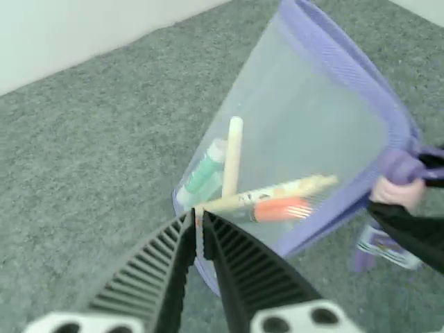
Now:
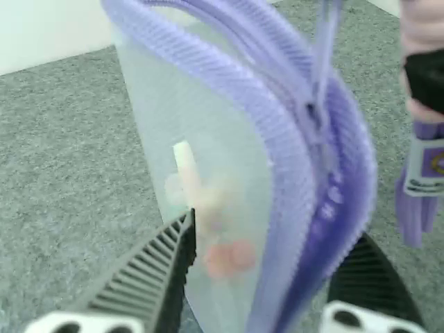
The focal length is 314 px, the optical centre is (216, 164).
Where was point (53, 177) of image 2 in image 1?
[55, 198]
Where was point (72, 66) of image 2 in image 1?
[59, 83]
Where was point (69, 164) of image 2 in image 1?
[68, 184]
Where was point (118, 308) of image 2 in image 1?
on the gripper
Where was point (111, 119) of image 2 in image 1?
[102, 135]
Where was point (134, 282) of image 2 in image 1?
on the gripper
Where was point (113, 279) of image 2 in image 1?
on the gripper
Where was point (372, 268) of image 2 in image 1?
on the gripper
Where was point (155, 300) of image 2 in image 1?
on the gripper
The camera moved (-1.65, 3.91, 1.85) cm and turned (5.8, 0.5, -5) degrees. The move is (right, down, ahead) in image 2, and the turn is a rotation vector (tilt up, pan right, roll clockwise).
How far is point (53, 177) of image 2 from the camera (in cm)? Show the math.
Match in image 1: (55, 198)
Lens distortion: small
Without the rotation = (55, 198) rotated by (-5.8, -0.5, 5) degrees = (45, 216)
Disparity in y = 216 - 177 = 39 px
Pixels from centre = 216 - 164 = 52 px
Depth = (focal length * move down - pixels from centre * move ahead) / disparity = (314 * 3.91 - 52 * 1.85) / 39 = (1227.74 - 96.2) / 39 = 1131.54 / 39 = 29.0 cm
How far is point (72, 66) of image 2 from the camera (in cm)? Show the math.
Match in image 1: (59, 83)
Lens distortion: small
Without the rotation = (59, 83) rotated by (-5.8, -0.5, 5) degrees = (65, 103)
Disparity in y = 103 - 66 = 37 px
Pixels from centre = 103 - 164 = -61 px
Depth = (focal length * move down - pixels from centre * move ahead) / disparity = (314 * 3.91 - (-61) * 1.85) / 37 = (1227.74 - (-112.85)) / 37 = 1340.59 / 37 = 36.2 cm
